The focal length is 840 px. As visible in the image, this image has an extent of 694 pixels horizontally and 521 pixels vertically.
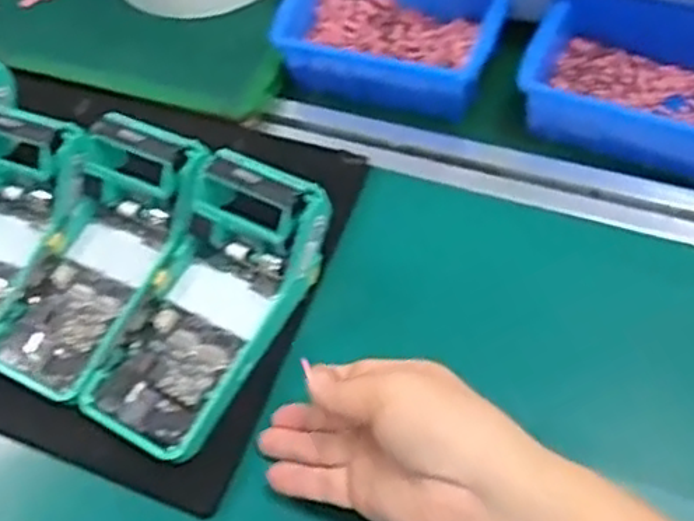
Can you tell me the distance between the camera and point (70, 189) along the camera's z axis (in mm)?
522

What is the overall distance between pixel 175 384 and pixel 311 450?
0.09 metres

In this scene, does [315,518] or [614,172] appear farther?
[614,172]

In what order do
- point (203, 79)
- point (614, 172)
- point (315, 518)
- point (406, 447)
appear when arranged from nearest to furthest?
point (406, 447) → point (315, 518) → point (614, 172) → point (203, 79)

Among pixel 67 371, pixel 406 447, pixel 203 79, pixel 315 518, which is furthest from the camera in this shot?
pixel 203 79

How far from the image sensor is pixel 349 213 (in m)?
0.55

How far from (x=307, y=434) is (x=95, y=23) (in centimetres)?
38.5

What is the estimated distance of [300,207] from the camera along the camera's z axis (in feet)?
1.55

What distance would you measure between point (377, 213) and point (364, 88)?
3.52 inches

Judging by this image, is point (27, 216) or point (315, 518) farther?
point (27, 216)

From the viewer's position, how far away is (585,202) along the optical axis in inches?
21.26

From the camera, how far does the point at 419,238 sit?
555 mm

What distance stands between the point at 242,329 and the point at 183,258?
2.25 inches

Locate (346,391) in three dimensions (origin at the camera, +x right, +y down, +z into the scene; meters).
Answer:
(-0.001, 0.061, 0.398)

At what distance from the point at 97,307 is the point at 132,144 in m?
0.10

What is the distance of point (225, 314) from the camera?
0.50 metres

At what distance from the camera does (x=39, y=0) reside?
0.66 m

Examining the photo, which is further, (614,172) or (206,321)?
(614,172)

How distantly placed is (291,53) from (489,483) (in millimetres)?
346

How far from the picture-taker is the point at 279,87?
1.991 ft

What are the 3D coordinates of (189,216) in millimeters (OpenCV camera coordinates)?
(-95, -26, 498)

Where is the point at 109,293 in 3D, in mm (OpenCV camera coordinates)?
(-148, 21, 514)

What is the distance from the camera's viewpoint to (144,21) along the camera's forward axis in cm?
64.6
